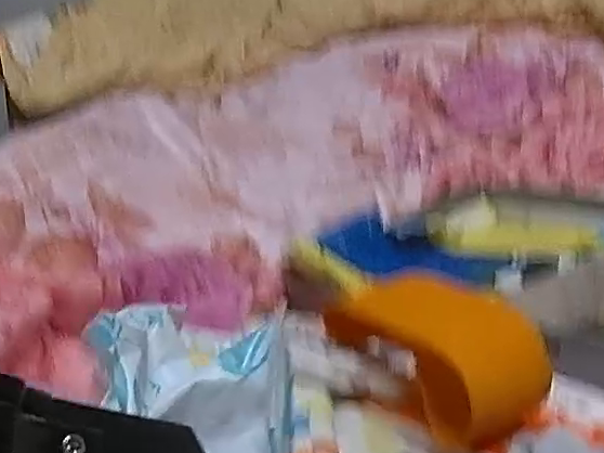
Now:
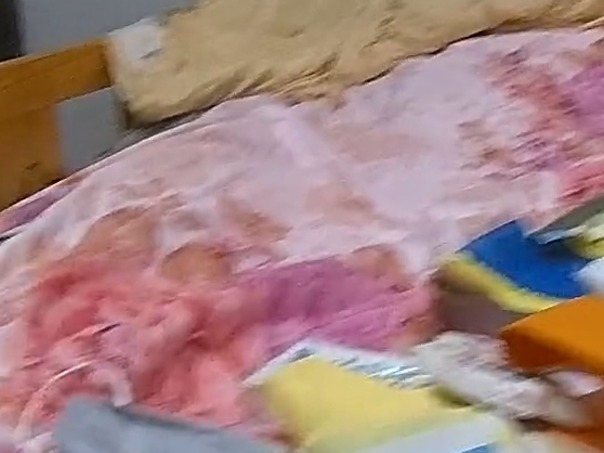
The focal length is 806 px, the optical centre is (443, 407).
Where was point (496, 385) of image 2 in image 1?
[321, 361]
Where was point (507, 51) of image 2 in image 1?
[383, 50]
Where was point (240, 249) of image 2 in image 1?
[105, 238]
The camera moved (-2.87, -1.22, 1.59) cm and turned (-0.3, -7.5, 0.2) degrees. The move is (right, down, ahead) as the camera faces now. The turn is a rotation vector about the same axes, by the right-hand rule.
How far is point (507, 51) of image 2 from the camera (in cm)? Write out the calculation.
Match in image 1: (383, 50)
Lens distortion: too large to triangulate
Estimated depth ≈ 81.4 cm
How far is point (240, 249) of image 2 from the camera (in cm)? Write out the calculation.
Match in image 1: (105, 238)
Lens distortion: too large to triangulate
Estimated depth ≈ 51.1 cm
